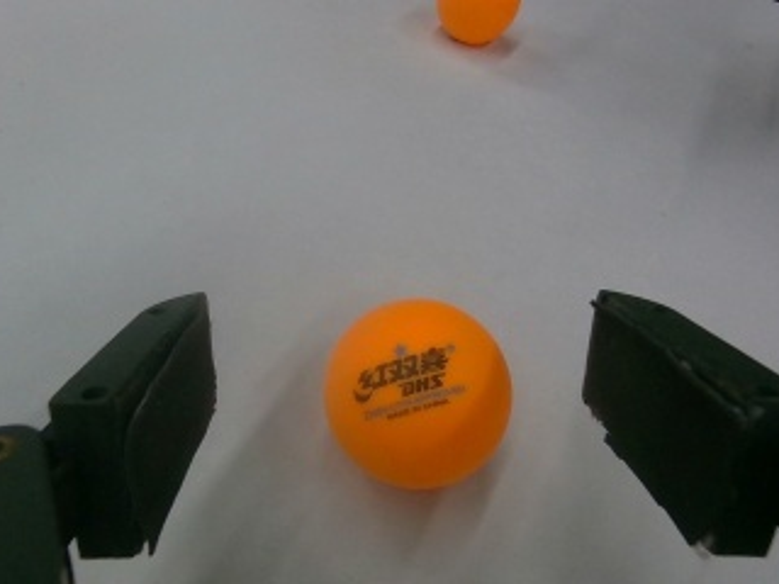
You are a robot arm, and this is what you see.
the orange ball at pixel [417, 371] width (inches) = 1.4
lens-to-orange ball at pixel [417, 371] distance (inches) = 3.9
